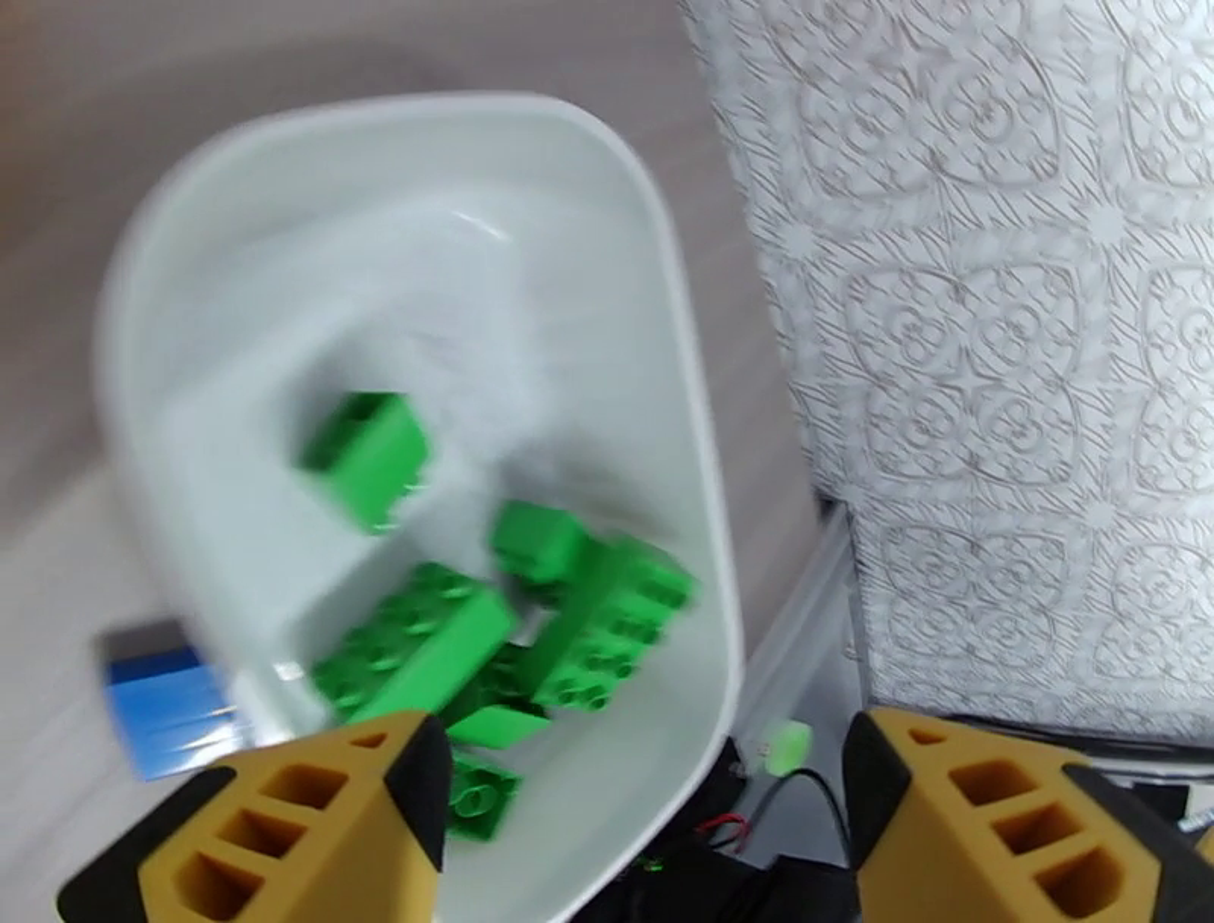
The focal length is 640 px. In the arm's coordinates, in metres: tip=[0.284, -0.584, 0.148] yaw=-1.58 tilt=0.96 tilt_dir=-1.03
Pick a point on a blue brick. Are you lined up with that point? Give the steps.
Blue brick: at (160, 711)
Where the gripper would land if lowered vertically: (301, 604)
Offset right in the picture ≈ -0.055 m
Offset up in the picture ≈ -0.025 m
Picture right, in the arm's axes = (cos(yaw), sin(yaw)) = (cos(-1.58), sin(-1.58)) = (-0.009, -1.000)
Picture up, in the arm's axes = (-sin(yaw), cos(yaw)) = (1.000, -0.009)
Move = offset right × picture right + offset up × picture up = -0.055 × (-0.009, -1.000) + (-0.025) × (1.000, -0.009) = (-0.025, 0.055) m
New position = tip + move = (0.284, -0.584) + (-0.025, 0.055) = (0.259, -0.529) m
Distance to move = √((-0.025)² + 0.055²) = 0.060 m
Lined up (within 0.02 m)? 0.060 ≥ 0.02, so no
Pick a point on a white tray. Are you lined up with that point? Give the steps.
White tray: at (688, 396)
Where the gripper would land if lowered vertically: (301, 604)
Offset right in the picture ≈ 0.095 m
Offset up in the picture ≈ 0.062 m
Picture right, in the arm's axes = (cos(yaw), sin(yaw)) = (cos(-1.58), sin(-1.58)) = (-0.009, -1.000)
Picture up, in the arm's axes = (-sin(yaw), cos(yaw)) = (1.000, -0.009)
Move = offset right × picture right + offset up × picture up = 0.095 × (-0.009, -1.000) + 0.062 × (1.000, -0.009) = (0.061, -0.096) m
New position = tip + move = (0.284, -0.584) + (0.061, -0.096) = (0.345, -0.680) m
Distance to move = √(0.061² + (-0.096)²) = 0.114 m
Lined up (within 0.02 m)? 0.114 ≥ 0.02, so no
